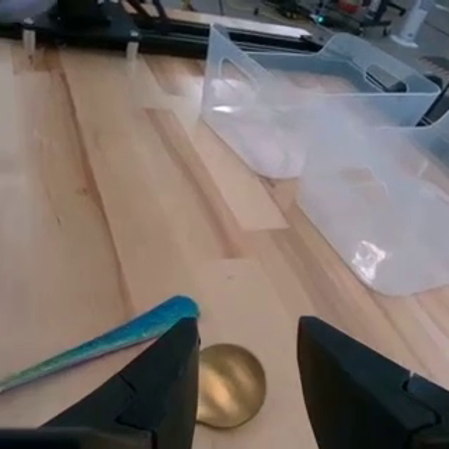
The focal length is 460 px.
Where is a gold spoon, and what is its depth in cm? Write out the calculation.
Position in the image: (232, 372)
Opposite edges: (230, 426), (234, 345)
Span in pixels = √((234 - 230)² + (426 - 345)²) = 81 px
Actual span ≈ 3.8 cm
Distance = focal length × actual span / span in pixels = 460 × 3.8 / 81 = 21.6 cm
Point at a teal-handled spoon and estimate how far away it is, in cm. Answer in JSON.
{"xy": [145, 329], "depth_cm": 24.3}
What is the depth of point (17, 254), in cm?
26.3
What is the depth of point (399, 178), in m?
0.283
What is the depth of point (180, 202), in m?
0.337
